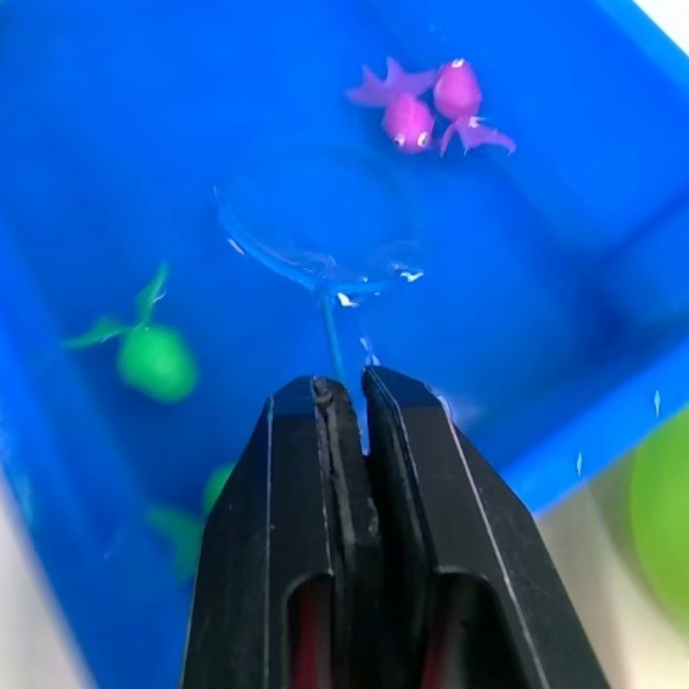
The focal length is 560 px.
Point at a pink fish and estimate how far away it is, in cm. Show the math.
Position in the image: (458, 94)
Endpoints: (467, 64), (478, 145)
Span in the image = sqrt((478 - 467)^2 + (145 - 64)^2) = 82 px
Physical span: about 2.7 cm
Depth = focal length * physical span / span in the image = 560 * 2.7 / 82 = 18.4 cm
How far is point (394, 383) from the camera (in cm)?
8.0
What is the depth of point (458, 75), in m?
0.19
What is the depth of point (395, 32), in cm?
20.4
